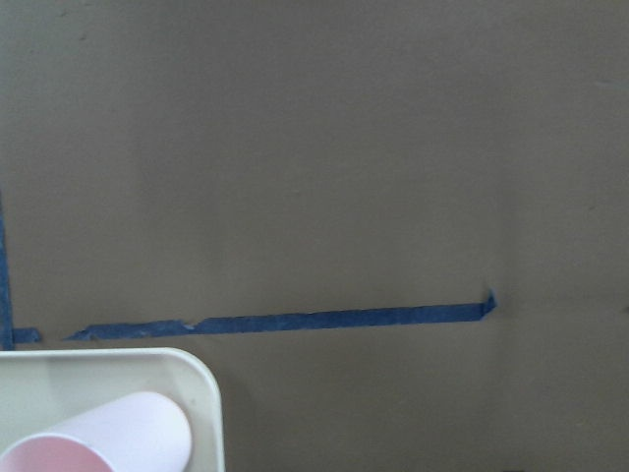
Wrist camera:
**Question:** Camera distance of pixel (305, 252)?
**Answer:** It's about 286 mm away.

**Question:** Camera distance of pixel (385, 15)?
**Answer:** It's about 277 mm away.

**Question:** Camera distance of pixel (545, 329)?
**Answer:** It's about 265 mm away.

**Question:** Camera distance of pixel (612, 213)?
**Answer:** It's about 259 mm away.

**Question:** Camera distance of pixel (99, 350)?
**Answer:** It's about 300 mm away.

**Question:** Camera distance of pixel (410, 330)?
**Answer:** It's about 277 mm away.

